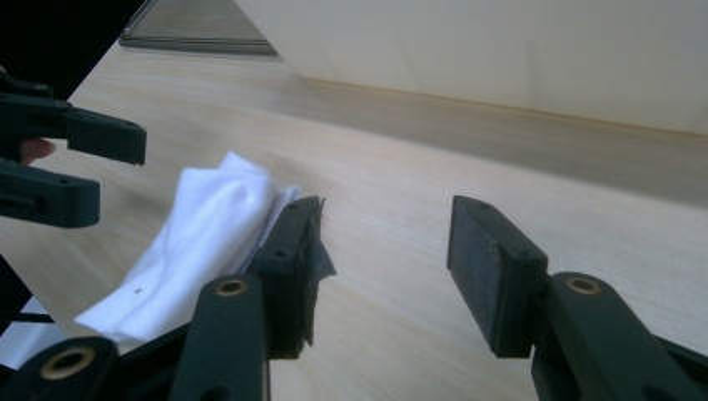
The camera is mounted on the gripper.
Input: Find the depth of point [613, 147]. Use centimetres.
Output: 15 cm.
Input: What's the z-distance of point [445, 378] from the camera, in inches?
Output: 5 in.
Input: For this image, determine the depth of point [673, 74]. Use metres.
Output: 0.12 m.
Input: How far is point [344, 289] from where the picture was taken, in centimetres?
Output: 17 cm.
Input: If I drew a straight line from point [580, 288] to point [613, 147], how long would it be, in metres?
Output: 0.11 m.
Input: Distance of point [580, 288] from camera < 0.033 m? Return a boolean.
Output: False
